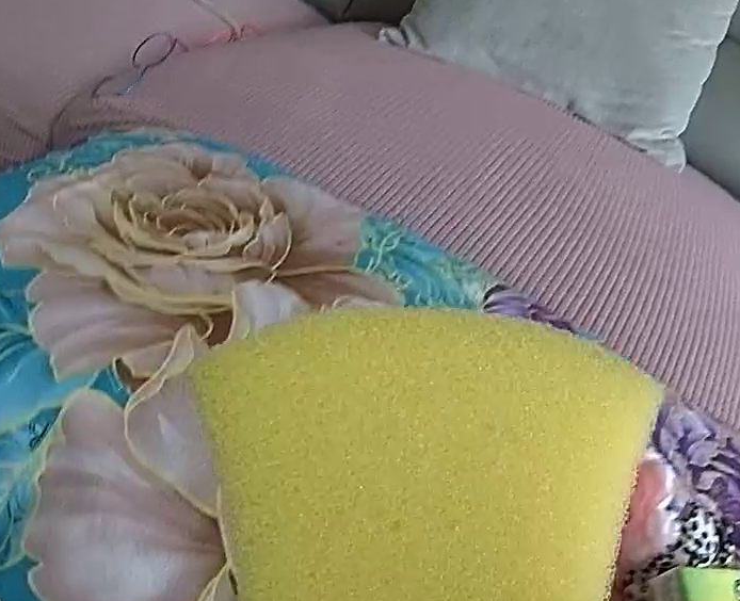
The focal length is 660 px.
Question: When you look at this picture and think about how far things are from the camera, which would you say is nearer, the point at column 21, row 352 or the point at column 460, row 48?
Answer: The point at column 21, row 352 sits closer.

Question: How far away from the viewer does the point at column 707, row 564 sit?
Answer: 0.254 m or so.

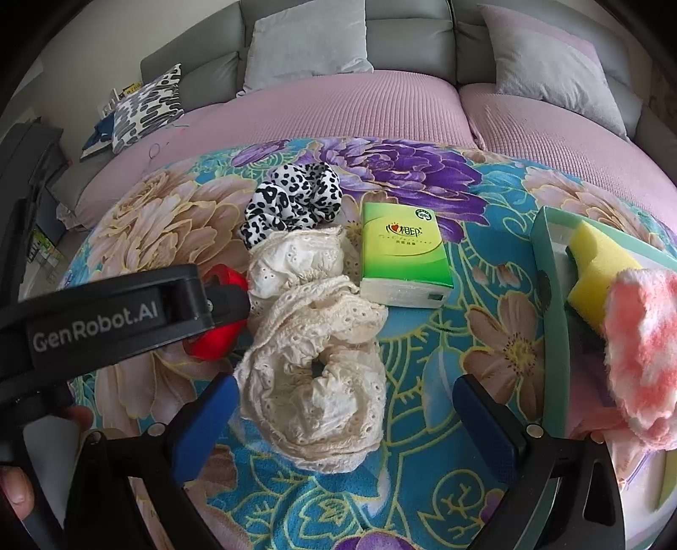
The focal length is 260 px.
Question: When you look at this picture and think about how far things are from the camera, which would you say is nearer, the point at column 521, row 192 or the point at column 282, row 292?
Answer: The point at column 282, row 292 sits closer.

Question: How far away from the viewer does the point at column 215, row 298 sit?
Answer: 0.103 m or so.

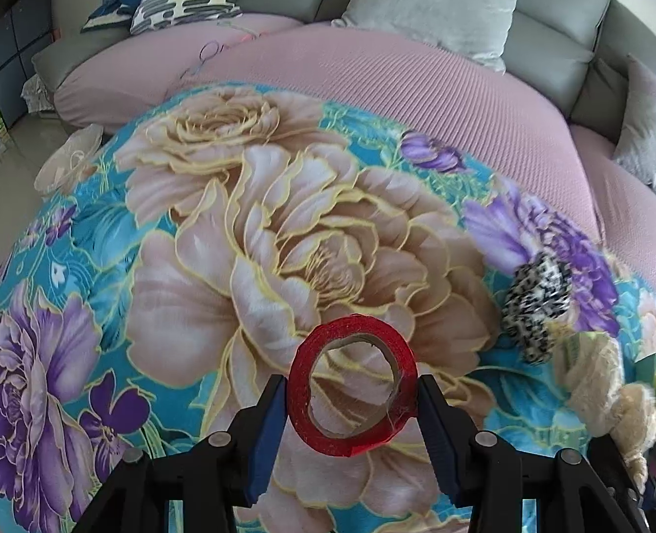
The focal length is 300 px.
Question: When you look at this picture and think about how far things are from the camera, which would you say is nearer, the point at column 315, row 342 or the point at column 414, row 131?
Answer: The point at column 315, row 342 sits closer.

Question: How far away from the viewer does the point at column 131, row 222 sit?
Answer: 0.205 m or so.

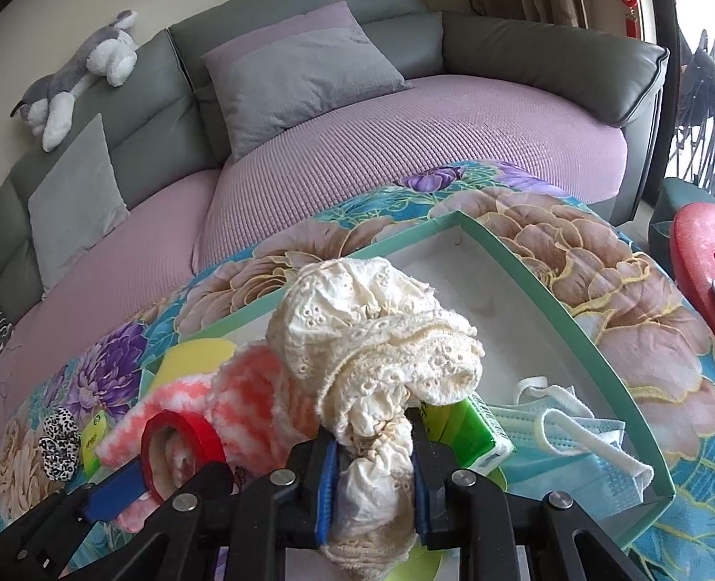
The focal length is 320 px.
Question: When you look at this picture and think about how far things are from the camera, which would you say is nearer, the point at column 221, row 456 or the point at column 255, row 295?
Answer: The point at column 221, row 456 sits closer.

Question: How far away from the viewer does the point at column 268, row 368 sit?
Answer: 0.137 m or so.

